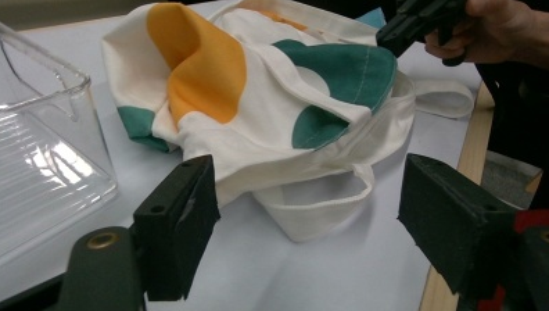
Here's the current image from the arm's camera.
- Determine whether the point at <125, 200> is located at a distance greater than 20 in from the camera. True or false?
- False.
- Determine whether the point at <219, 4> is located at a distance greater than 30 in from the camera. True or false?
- False.
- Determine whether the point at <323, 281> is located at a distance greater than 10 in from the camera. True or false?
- False.
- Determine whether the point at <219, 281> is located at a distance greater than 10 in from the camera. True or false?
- False.
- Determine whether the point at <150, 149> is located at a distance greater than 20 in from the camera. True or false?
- False.
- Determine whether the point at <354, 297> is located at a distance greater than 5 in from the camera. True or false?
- True.
